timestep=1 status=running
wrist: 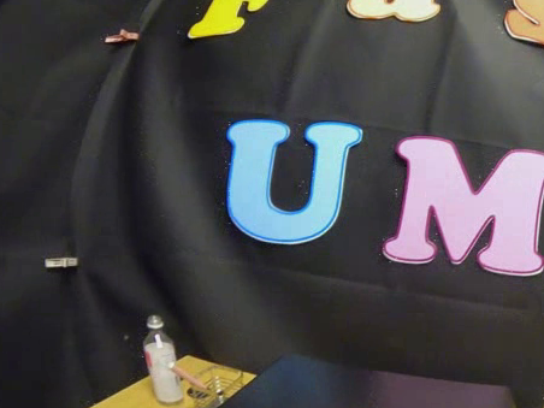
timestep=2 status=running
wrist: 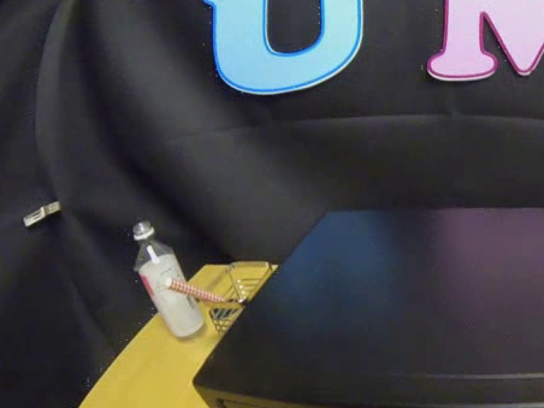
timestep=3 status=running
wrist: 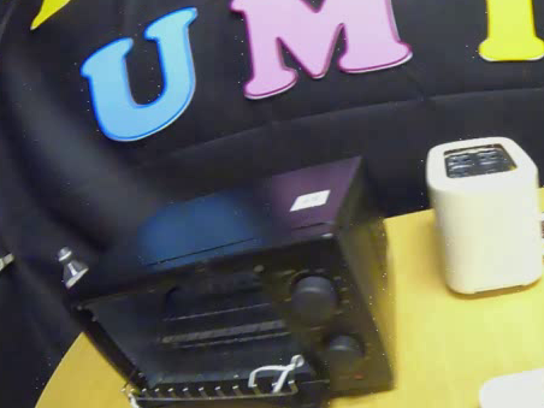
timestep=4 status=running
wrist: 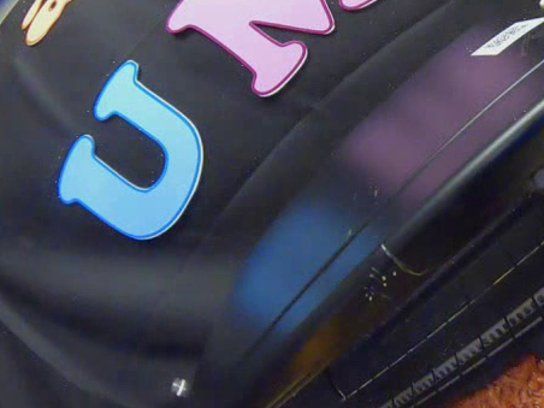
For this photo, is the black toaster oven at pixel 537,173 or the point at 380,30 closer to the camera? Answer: the black toaster oven at pixel 537,173
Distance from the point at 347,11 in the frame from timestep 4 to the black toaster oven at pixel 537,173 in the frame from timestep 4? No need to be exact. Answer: around 66 centimeters
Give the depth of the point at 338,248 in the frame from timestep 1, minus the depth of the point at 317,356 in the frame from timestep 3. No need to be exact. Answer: 56 centimeters
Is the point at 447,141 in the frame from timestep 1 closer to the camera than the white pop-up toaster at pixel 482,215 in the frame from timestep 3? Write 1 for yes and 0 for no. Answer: 0
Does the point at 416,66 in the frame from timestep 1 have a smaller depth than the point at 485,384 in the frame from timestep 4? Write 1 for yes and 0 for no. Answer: 0
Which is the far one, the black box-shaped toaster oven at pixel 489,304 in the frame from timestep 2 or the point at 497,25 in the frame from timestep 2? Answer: the point at 497,25 in the frame from timestep 2
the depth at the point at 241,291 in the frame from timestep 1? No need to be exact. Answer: around 94 centimeters
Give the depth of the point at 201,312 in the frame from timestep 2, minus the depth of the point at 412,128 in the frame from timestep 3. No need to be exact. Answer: -24 centimeters
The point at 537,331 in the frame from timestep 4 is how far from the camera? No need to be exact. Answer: around 19 centimeters
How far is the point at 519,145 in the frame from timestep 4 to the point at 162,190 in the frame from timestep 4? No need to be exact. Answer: around 76 centimeters
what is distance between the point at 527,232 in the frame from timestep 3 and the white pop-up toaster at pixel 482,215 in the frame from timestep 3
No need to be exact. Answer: around 6 centimeters
